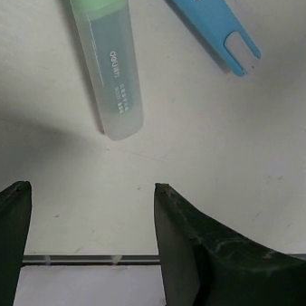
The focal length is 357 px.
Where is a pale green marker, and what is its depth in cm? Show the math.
Position in the image: (97, 11)
Opposite edges: (78, 36), (131, 24)
Size in pixels = √((131 − 78)² + (36 − 24)²) = 54 px
Actual size ≈ 2.3 cm
Depth = focal length × actual size ÷ size in pixels = 357 × 2.3 ÷ 54 = 15.2 cm
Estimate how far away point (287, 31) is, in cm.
22.0
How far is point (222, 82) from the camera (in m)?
0.221
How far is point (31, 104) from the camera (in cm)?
16.9
